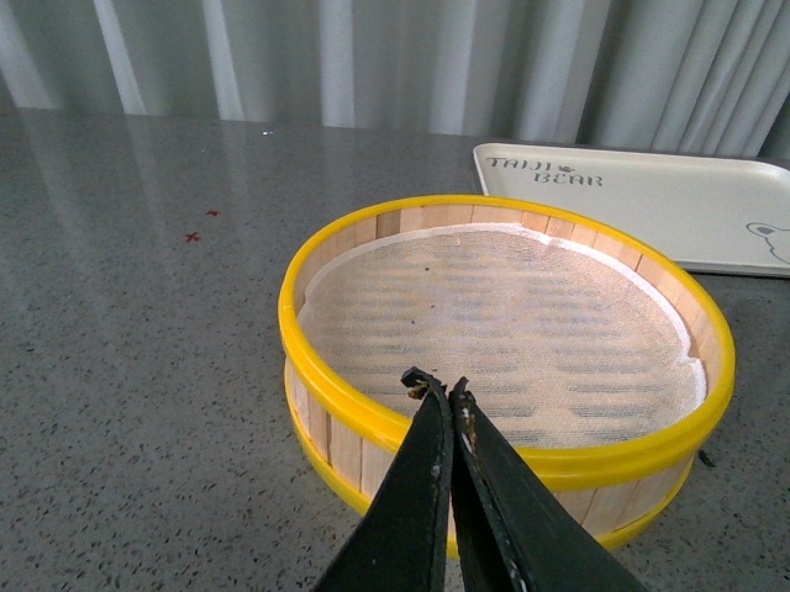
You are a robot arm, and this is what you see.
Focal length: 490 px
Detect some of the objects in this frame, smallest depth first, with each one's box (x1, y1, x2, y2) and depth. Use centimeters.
- yellow-rimmed wooden bowl: [279, 195, 734, 549], 17.7 cm
- white rectangular tray: [474, 143, 790, 276], 61.4 cm

